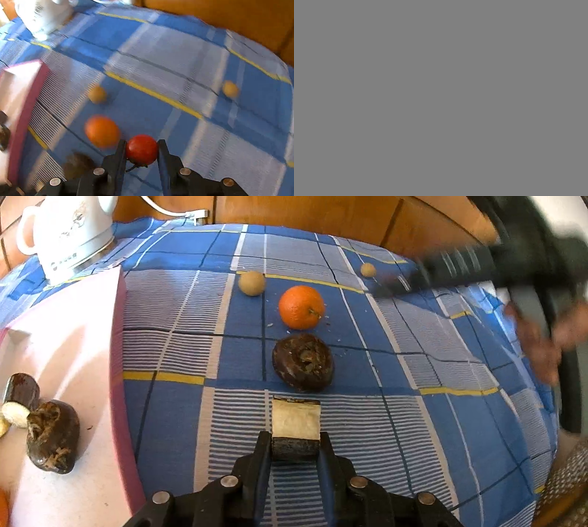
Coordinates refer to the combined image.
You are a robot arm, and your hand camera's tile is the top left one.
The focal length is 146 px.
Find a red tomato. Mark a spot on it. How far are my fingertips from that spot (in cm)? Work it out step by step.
Where the fingertips would meet: at (142, 144), depth ≈ 12.9 cm
Red tomato: at (141, 149), depth ≈ 10.7 cm
Forward = object depth - fingertip depth = 10.7 - 12.9 = -2.2 cm
Right of the fingertips ≈ -0.1 cm
Down from the fingertips ≈ -0.2 cm
Total distance = √(forward² + right² + down²) = √((-2.2)² + (-0.1)² + (-0.2)²) = 2.2 cm
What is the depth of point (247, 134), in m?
0.167
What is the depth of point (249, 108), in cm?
18.2
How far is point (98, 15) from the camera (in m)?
0.323
